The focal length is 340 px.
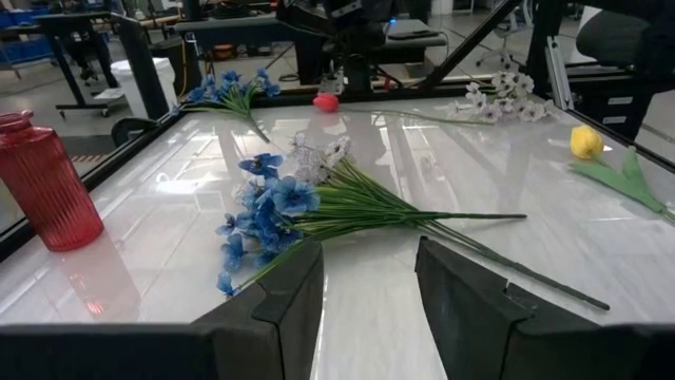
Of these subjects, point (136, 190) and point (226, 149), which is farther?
point (226, 149)

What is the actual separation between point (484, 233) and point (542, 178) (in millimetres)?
137

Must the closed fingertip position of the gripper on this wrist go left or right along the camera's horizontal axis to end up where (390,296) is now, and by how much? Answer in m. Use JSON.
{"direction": "right", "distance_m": 0.029}

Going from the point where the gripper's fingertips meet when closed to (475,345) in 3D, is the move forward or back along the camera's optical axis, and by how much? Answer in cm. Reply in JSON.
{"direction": "back", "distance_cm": 4.0}

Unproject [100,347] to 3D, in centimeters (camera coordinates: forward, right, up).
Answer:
(3.5, -2.5, -1.6)

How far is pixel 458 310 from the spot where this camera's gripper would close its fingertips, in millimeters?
38

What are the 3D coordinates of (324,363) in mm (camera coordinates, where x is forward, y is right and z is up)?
(223, -11, -112)

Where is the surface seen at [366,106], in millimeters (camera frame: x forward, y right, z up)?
(681, 52, 174)

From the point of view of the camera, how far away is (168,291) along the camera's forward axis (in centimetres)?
28.7

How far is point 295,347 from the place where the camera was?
6.9 cm

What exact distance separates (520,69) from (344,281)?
663 millimetres

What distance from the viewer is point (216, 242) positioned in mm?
341

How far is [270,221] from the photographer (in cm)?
28.3

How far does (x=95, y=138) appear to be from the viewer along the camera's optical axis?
3.051 m

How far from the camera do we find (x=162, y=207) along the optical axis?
0.403 metres

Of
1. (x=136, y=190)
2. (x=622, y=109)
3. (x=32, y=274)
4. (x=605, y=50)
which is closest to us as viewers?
(x=32, y=274)

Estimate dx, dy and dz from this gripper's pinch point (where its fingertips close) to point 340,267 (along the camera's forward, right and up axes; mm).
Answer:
(189, -10, -46)

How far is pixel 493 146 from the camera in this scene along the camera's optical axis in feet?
1.587

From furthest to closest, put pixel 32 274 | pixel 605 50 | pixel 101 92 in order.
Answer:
1. pixel 101 92
2. pixel 605 50
3. pixel 32 274

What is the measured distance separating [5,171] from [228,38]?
0.844 meters

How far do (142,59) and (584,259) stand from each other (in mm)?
2518

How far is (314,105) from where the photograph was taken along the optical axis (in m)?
0.665

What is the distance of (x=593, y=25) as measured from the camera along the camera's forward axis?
1.775 metres

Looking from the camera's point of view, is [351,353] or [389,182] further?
[389,182]

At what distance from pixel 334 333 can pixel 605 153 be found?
1.407 feet

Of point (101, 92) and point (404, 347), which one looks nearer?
point (404, 347)

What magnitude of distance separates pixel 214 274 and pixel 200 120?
456 mm
